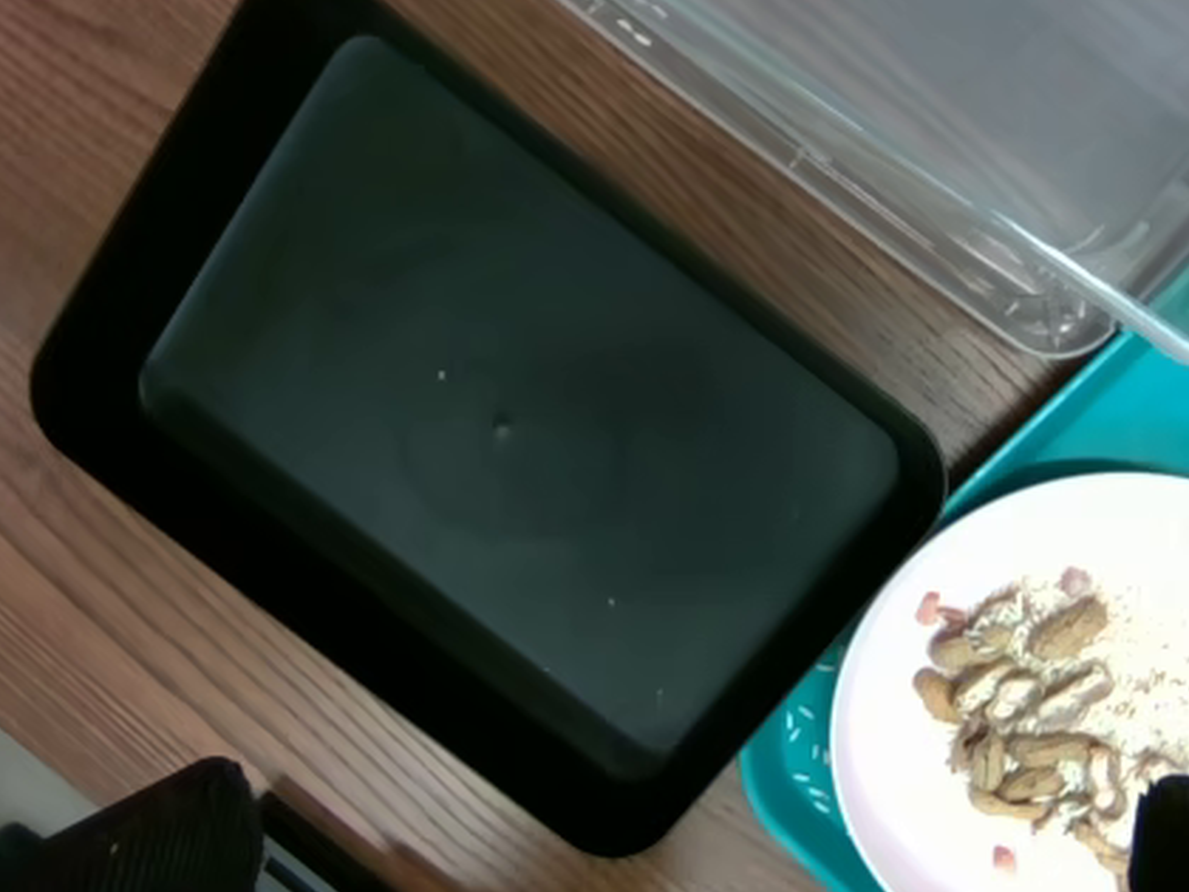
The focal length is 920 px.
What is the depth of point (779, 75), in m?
0.30
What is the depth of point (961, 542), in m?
0.31
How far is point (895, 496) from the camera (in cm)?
32.3
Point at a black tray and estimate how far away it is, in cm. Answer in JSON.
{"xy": [409, 375], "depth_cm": 33.4}
